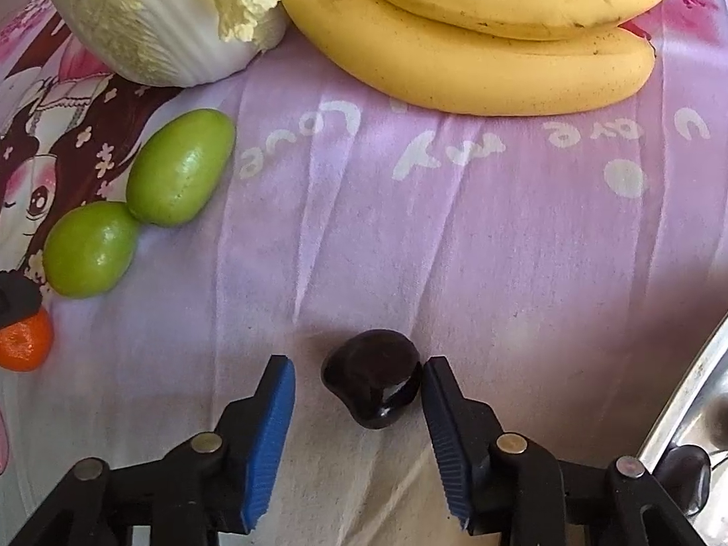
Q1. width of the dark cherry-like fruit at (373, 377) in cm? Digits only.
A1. 2.8

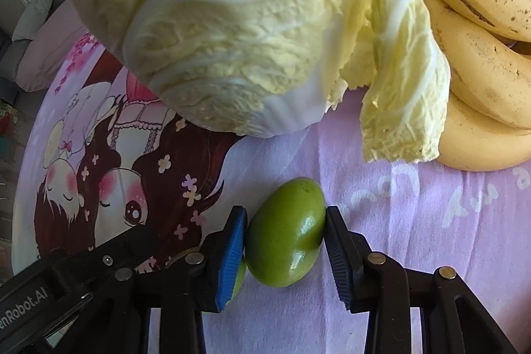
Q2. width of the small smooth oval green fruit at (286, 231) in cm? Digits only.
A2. 3.3

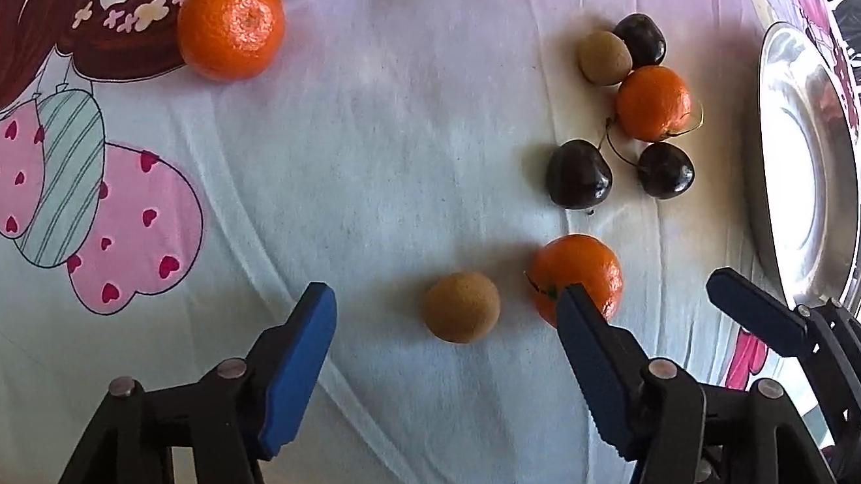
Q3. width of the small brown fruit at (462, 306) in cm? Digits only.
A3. 2.8

